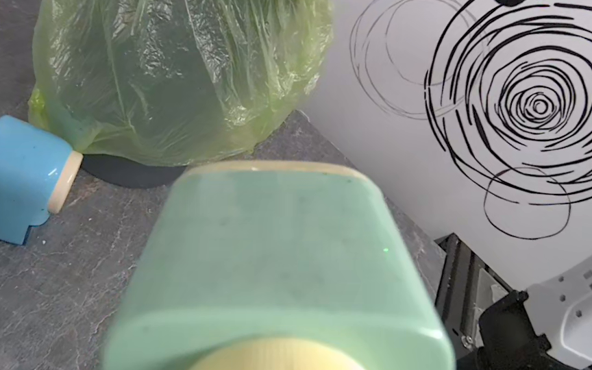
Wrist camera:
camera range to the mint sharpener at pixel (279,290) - 7.3 centimetres
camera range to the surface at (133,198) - 46.1 centimetres
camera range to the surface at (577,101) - 66.1 centimetres
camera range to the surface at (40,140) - 33.4 centimetres
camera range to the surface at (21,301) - 34.4 centimetres
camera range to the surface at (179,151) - 36.3 centimetres
